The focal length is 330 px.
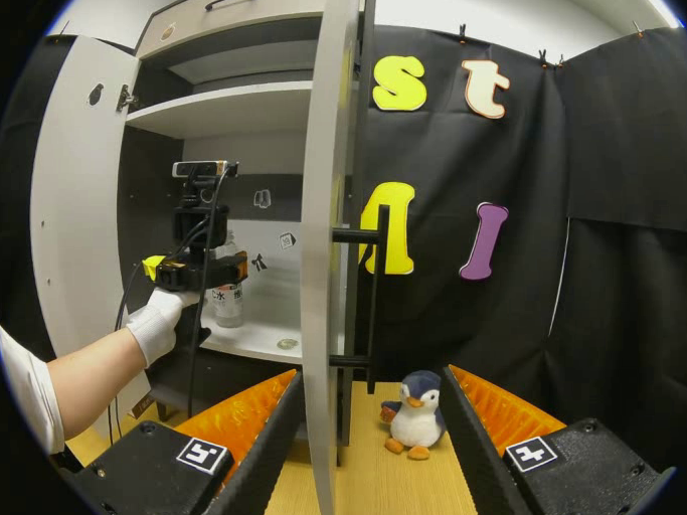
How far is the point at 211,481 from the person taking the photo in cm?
6.0

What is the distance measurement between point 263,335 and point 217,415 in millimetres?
527

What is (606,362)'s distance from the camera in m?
0.87

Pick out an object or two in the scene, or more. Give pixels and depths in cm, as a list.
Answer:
- wooden tabletop [394,508]: 46.2 cm

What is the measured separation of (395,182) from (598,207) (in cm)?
77.3

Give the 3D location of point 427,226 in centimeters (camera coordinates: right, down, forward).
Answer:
(28.0, -11.9, 107.0)

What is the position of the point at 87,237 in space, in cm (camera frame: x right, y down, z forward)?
(-51.5, -5.5, 51.3)

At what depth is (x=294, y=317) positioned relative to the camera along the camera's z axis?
71.2 centimetres

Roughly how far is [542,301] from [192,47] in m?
1.46

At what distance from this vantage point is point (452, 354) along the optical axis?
3.890 ft

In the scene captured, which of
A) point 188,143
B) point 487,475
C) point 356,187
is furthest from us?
point 188,143

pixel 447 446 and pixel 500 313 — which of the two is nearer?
pixel 447 446

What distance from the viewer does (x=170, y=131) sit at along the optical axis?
0.66 metres

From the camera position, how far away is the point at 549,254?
1117 millimetres

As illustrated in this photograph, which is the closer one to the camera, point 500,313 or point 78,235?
point 78,235

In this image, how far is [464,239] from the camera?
3.575ft

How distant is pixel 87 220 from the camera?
50.8 centimetres

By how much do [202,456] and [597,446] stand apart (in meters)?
0.12
